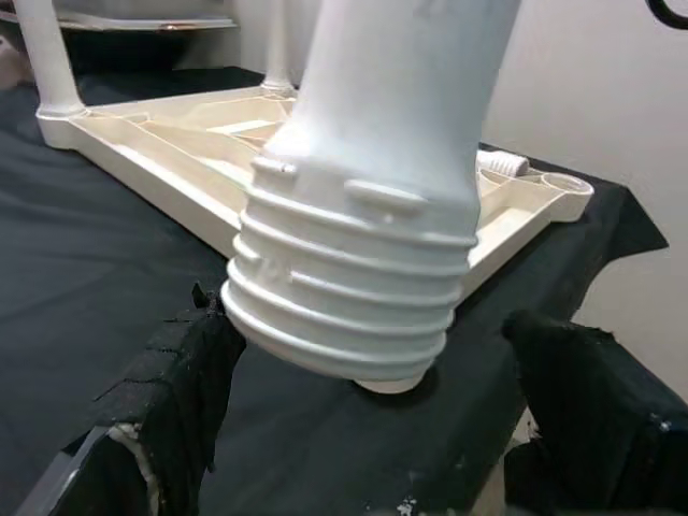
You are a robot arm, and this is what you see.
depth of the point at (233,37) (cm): 91.3
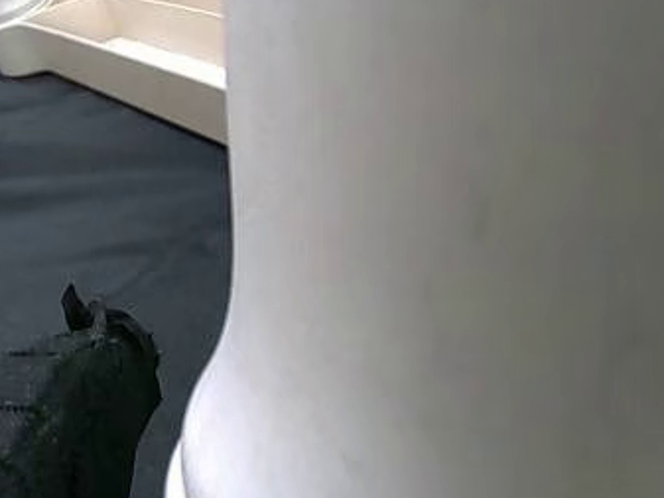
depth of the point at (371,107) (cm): 5.8
